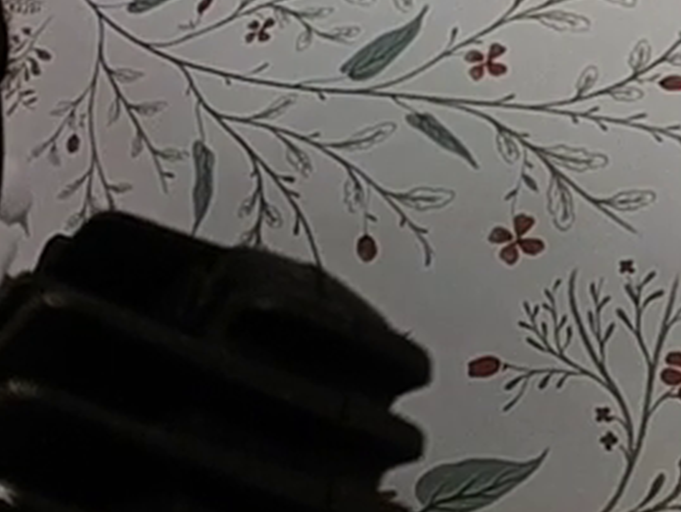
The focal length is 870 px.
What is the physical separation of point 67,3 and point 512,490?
0.273 meters

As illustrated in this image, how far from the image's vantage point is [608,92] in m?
0.235

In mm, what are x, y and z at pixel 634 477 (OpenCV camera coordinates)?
(65, 52, 186)

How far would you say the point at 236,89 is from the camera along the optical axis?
0.288 meters

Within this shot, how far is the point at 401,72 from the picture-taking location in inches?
10.45

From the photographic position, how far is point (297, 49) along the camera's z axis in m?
0.287

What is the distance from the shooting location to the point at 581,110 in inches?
9.27

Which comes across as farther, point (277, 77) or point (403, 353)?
point (277, 77)

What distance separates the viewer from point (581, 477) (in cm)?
19.1

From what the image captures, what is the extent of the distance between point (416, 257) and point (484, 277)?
21 mm

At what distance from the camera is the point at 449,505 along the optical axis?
0.656 feet

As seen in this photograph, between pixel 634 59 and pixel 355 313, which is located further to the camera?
pixel 634 59

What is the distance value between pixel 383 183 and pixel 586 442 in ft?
0.313

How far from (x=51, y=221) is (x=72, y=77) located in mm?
66

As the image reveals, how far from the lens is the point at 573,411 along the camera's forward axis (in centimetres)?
19.9

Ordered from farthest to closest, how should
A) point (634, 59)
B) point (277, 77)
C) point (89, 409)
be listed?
point (277, 77) > point (634, 59) > point (89, 409)

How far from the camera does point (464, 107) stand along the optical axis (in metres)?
0.251

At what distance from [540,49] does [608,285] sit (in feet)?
0.267

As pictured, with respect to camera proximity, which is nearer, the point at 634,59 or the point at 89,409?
the point at 89,409

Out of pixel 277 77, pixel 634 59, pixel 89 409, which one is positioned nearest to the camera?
pixel 89 409

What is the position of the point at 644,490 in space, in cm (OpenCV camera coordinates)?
(6.7, 5.5, 18.4)

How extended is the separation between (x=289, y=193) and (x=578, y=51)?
97mm

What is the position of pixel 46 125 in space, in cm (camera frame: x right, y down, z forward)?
(-11.4, -4.6, 31.7)
